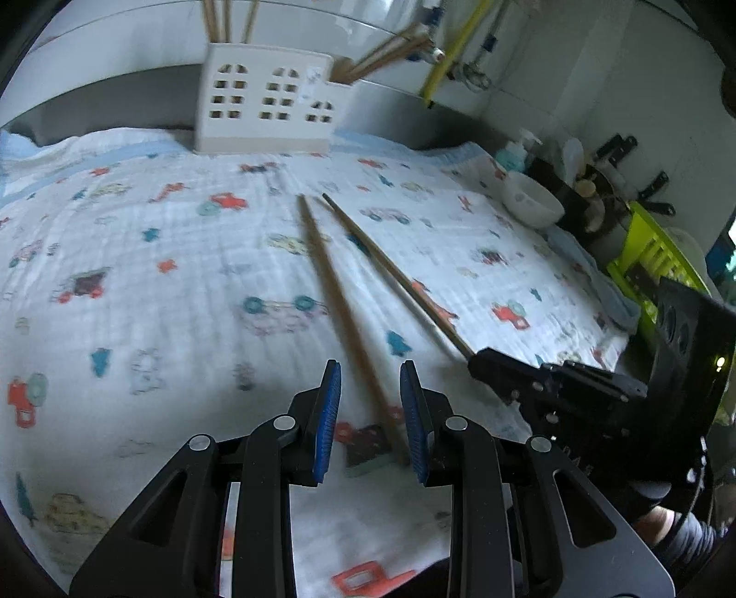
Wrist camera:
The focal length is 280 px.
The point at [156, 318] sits 5.1 inches from the camera.
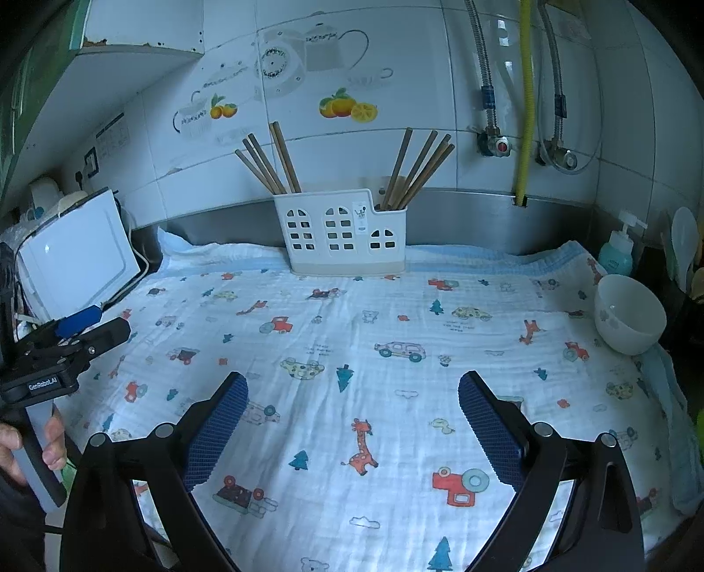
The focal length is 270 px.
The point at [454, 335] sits 11.7 inches from the camera.
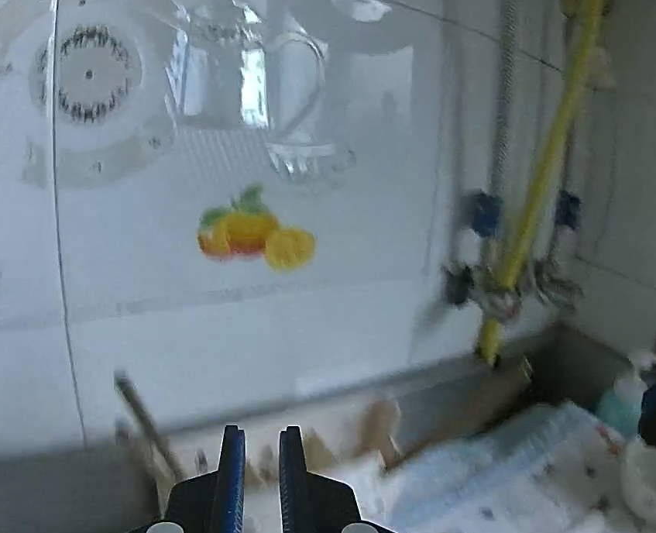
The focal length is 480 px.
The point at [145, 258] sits 12.4 inches from the camera.
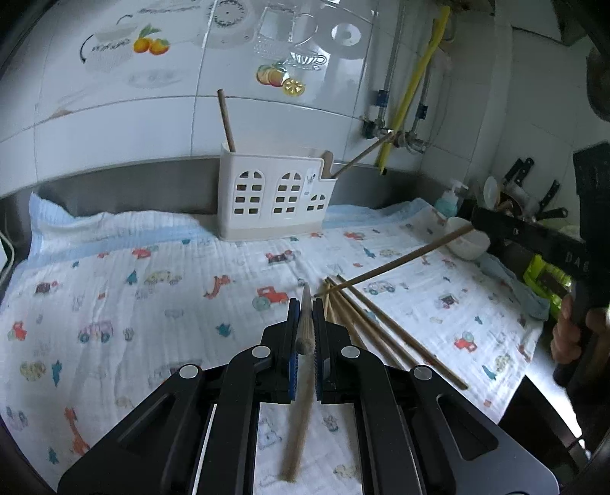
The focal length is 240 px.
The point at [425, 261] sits 16.7 inches from the camera.
